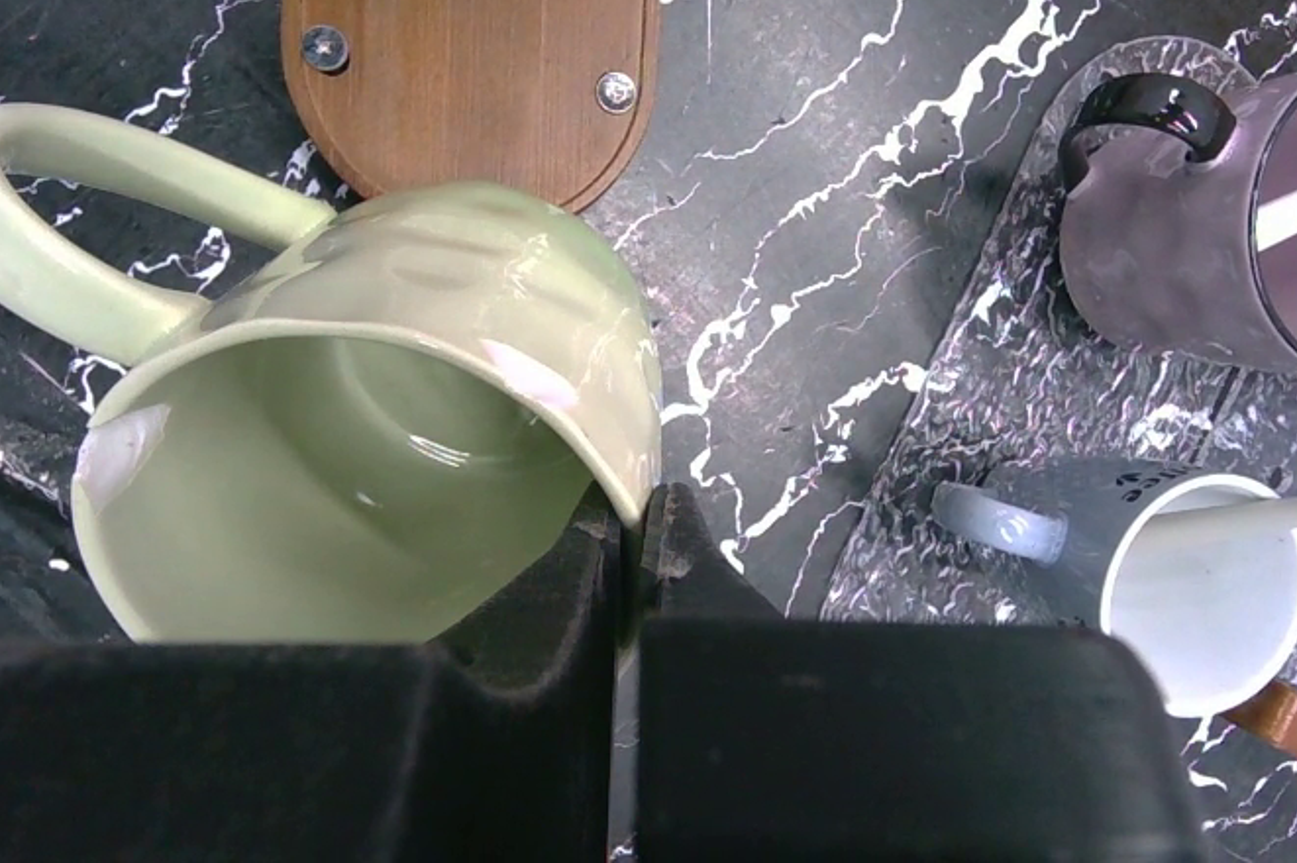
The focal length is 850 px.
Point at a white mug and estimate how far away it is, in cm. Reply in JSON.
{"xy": [1205, 603], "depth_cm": 24.3}
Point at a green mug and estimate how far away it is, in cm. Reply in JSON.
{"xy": [362, 422], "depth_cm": 18.2}
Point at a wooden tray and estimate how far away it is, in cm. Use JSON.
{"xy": [489, 14], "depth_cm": 23.2}
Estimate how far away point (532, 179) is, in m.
0.240
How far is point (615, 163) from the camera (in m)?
0.244
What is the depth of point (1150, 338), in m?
0.280
